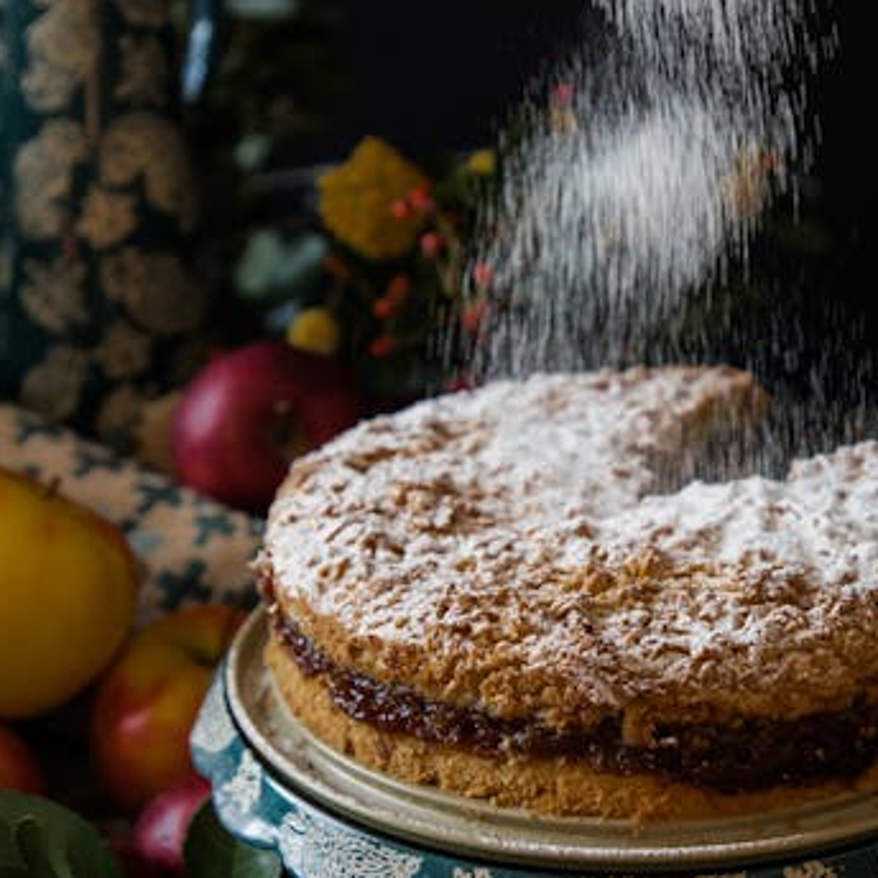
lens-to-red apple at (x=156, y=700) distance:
99.5 cm
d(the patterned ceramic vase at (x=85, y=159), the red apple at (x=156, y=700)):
27.1 cm
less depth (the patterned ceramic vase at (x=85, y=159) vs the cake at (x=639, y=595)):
The cake
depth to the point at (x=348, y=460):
93.3 cm
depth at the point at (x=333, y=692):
85.1 cm
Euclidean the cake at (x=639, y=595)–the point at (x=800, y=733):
6.2 cm
